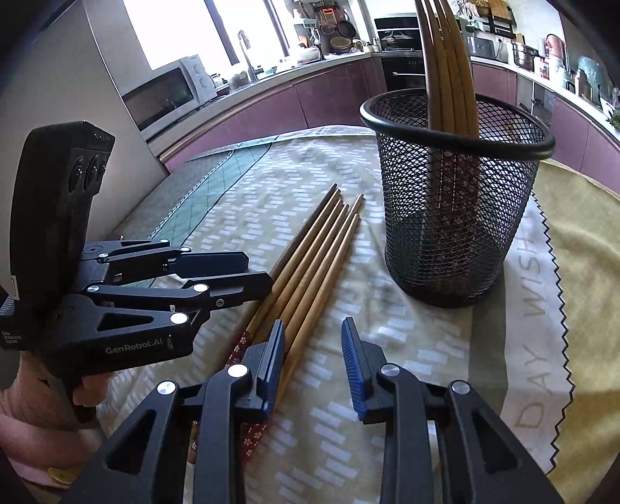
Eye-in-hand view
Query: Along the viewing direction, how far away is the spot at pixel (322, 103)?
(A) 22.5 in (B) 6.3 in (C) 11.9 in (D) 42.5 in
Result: (D)
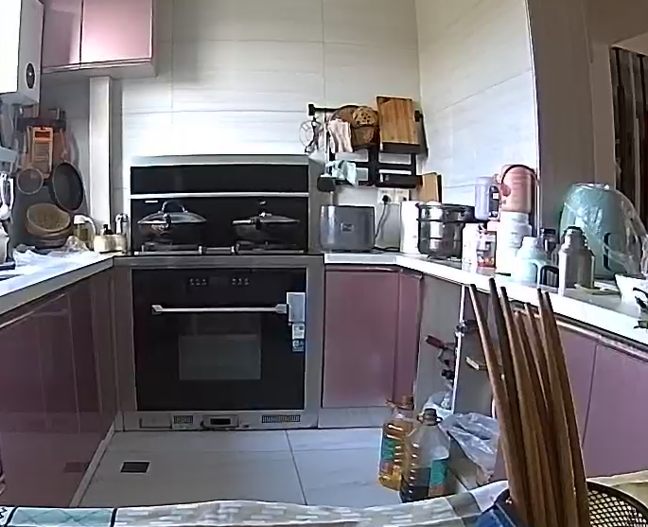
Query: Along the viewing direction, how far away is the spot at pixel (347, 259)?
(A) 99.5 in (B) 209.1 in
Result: (A)
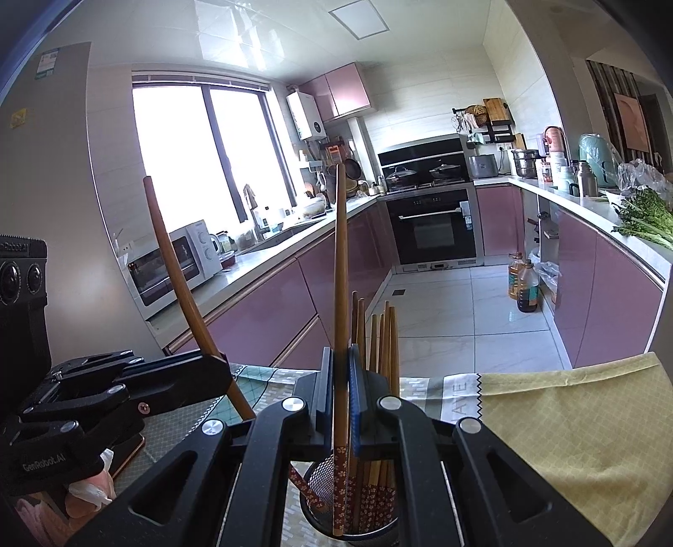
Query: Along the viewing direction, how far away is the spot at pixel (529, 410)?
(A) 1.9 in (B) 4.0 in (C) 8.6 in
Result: (C)
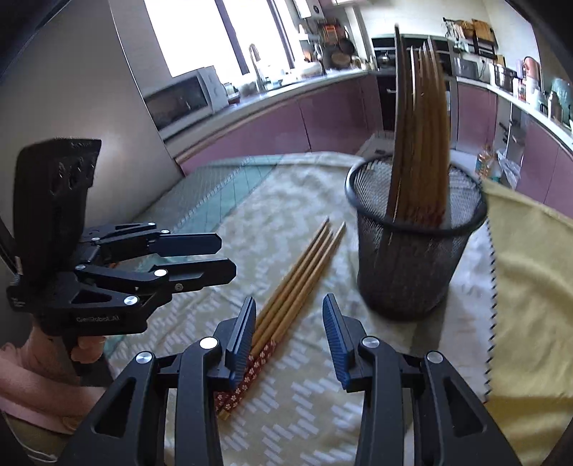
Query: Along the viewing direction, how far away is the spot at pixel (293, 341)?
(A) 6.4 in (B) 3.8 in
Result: (A)
